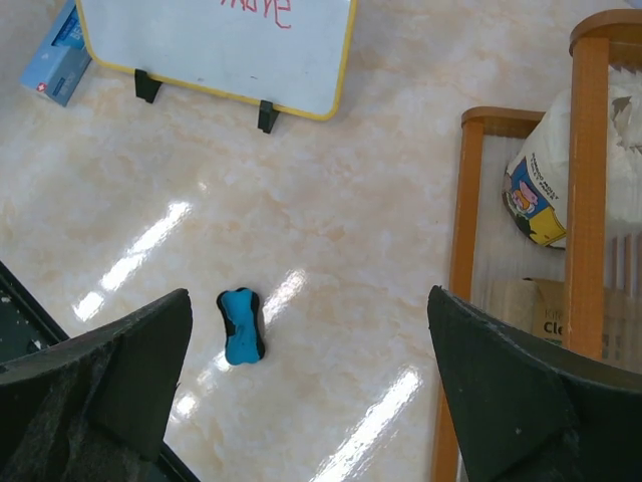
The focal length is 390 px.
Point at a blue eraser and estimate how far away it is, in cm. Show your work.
Location: (237, 305)
Edges: (236, 290), (245, 361)
Span in pixels = sqrt((245 - 236)**2 + (361 - 290)**2) = 72 px
Physical span ~ 7.1 cm
Depth = focal length * physical span / span in pixels = 390 * 7.1 / 72 = 38.5 cm
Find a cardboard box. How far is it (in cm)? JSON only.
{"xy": [54, 70], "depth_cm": 44.4}
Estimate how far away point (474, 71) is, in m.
0.446
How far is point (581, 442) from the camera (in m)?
0.065
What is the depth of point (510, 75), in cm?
44.2
